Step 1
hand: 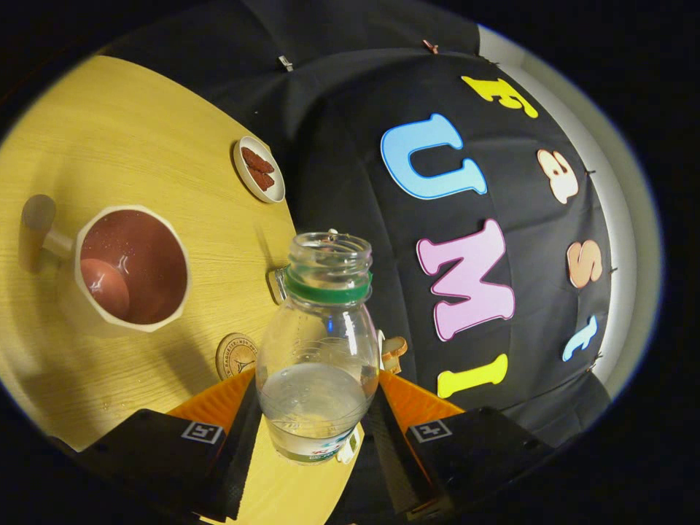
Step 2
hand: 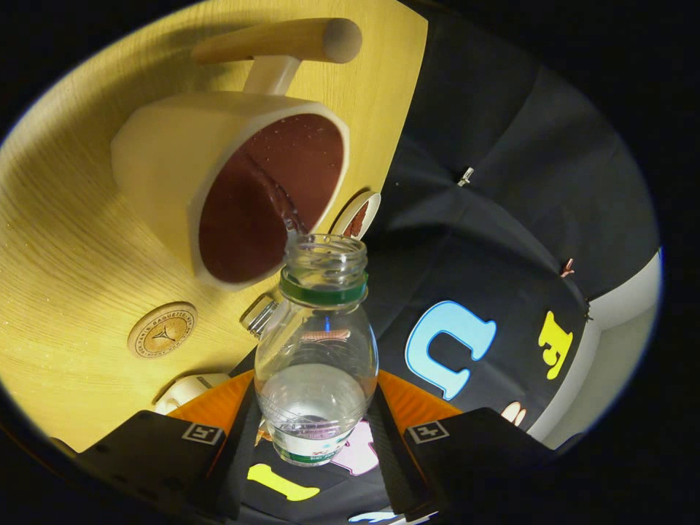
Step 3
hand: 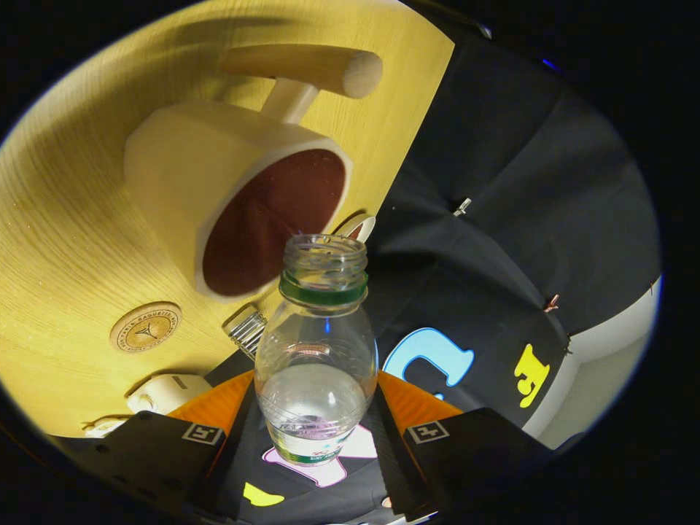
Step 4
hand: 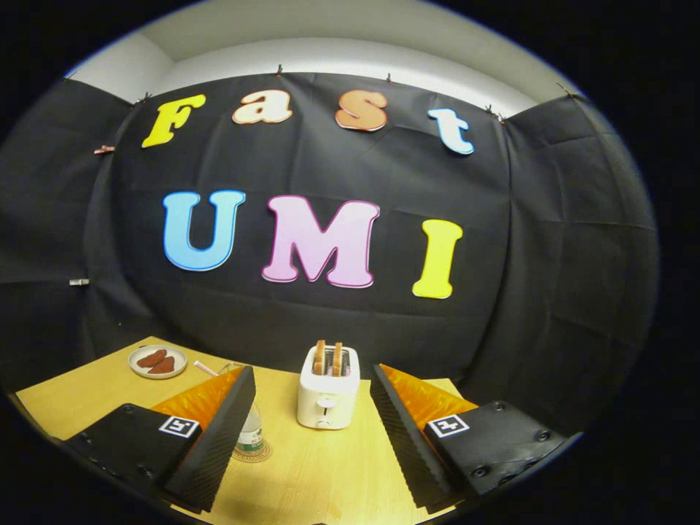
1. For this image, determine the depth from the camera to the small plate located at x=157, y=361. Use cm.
49.3 centimeters.
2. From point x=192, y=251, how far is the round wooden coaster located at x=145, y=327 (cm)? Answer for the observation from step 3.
21.9 centimeters.
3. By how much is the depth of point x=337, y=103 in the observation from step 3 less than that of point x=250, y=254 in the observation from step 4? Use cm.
49.9 centimeters.
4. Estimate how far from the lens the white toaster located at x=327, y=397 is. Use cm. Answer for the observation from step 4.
38.5 centimeters.
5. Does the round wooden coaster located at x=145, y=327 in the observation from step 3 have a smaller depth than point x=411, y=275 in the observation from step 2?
Yes.
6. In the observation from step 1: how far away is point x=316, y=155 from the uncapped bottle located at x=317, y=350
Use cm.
74.2 centimeters.
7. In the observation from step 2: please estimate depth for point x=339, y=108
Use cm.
24.4 centimeters.
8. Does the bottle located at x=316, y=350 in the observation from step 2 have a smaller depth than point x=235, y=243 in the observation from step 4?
Yes.
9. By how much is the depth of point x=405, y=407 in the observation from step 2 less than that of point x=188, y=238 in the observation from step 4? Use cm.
59.5 centimeters.
